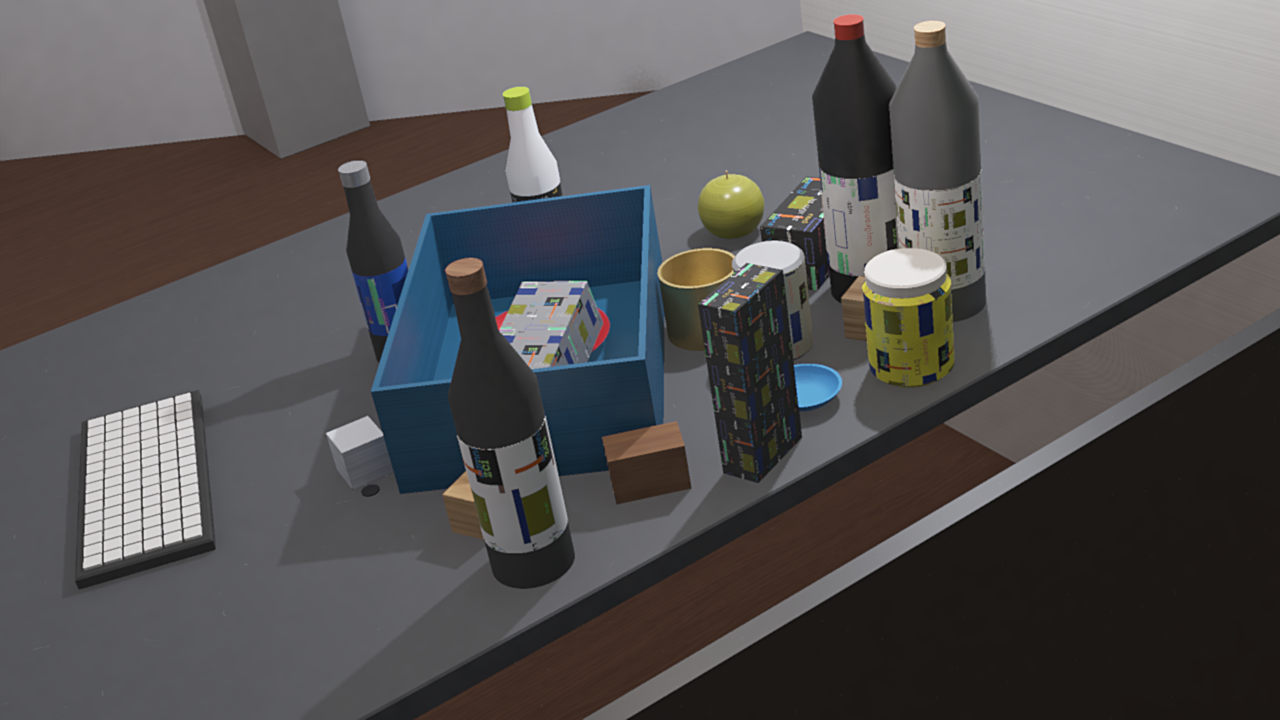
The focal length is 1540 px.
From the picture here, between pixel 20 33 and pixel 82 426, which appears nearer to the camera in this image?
pixel 82 426

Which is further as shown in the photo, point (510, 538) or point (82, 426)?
point (82, 426)

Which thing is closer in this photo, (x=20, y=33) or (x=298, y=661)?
(x=298, y=661)

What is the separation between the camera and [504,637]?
129.8 centimetres

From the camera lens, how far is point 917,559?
1140 millimetres

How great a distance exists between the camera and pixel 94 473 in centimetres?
158.9

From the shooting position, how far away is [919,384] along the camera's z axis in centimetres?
152.0

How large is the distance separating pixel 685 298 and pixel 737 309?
28.4 cm

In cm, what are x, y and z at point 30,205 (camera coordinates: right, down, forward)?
(-158.9, -40.3, 401.2)

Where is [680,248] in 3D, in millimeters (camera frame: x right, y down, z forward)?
(49, -135, 1862)

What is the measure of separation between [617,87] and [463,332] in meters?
2.89

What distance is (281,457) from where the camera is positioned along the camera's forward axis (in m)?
1.59

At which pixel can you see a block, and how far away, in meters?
(647,462), 1.417 meters

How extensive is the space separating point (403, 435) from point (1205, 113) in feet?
3.43

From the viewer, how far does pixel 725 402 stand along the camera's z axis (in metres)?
1.40

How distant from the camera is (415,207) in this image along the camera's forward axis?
81.99 inches

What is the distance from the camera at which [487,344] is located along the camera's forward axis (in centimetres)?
124.8

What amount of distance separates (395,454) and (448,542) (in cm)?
11.1
